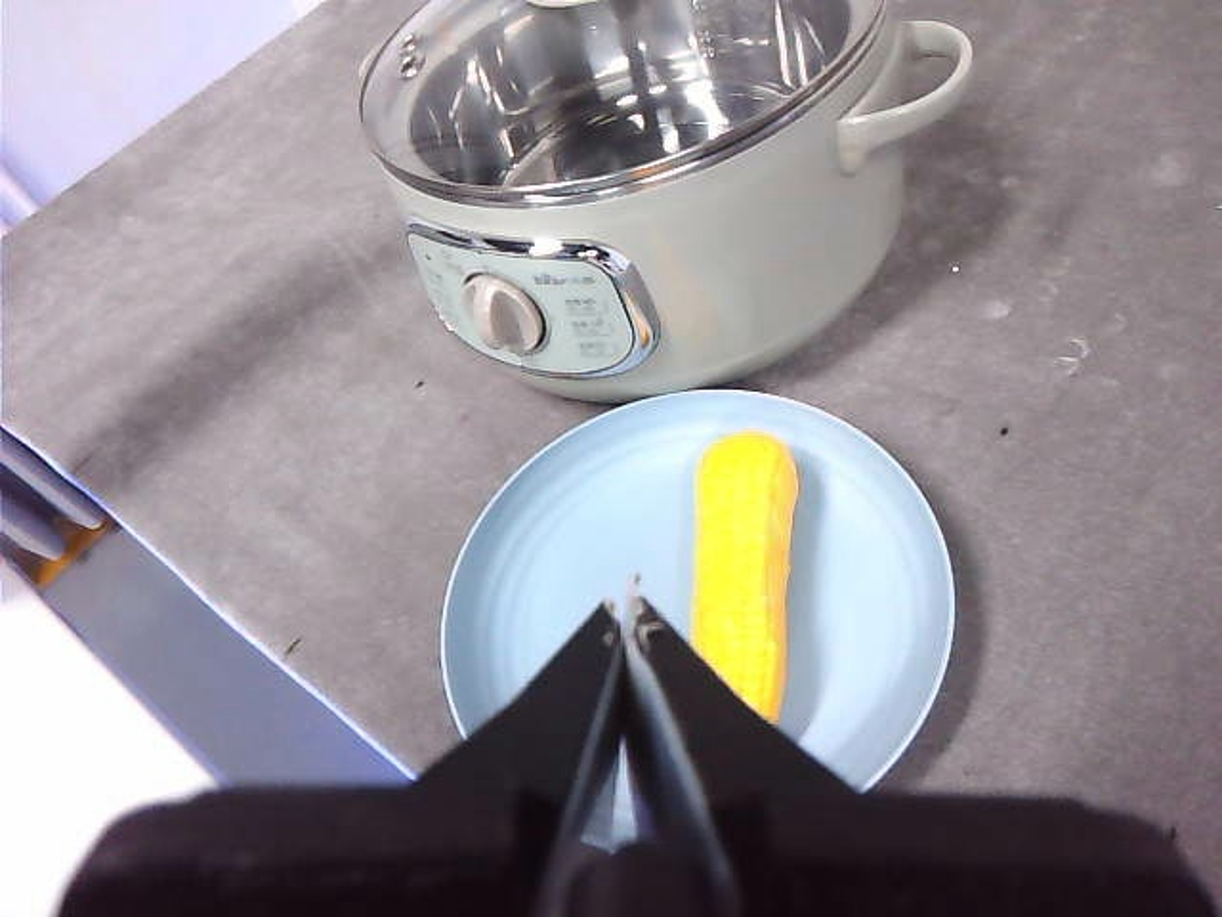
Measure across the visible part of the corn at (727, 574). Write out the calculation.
Real span ≈ 3.5 cm
Opposite edges: (695, 572), (787, 578)
Span in pixels = √((787 − 695)² + (578 − 572)²) = 92 px
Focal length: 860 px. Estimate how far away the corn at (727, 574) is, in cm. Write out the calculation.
Depth = focal length × real span / span in pixels = 860 × 3.5 / 92 = 32.7 cm
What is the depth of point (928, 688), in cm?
29.1
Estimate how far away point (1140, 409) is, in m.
0.36
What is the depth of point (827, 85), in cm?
32.2
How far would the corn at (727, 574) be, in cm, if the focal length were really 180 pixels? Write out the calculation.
Depth = focal length × real span / span in pixels = 180 × 3.5 / 92 = 6.8 cm
